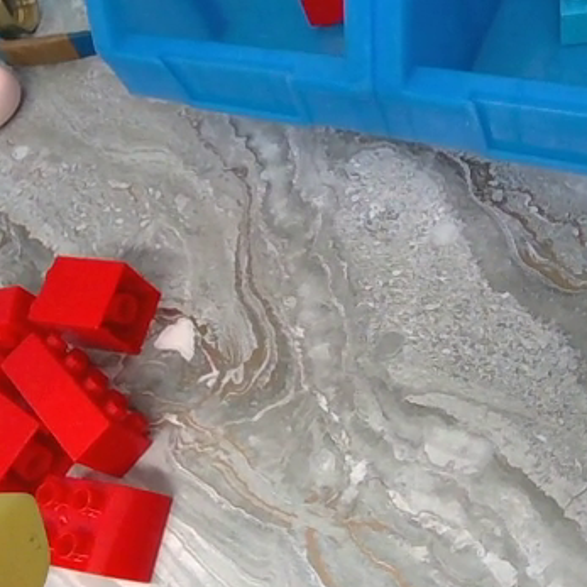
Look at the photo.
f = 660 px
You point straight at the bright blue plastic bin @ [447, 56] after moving 37 millimeters to the right and 33 millimeters up.
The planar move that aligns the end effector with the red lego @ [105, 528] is 93 millimeters to the left and 116 millimeters down.
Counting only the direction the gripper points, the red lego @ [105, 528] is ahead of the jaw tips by 107 millimeters.
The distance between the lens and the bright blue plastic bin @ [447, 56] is 287 millimeters.
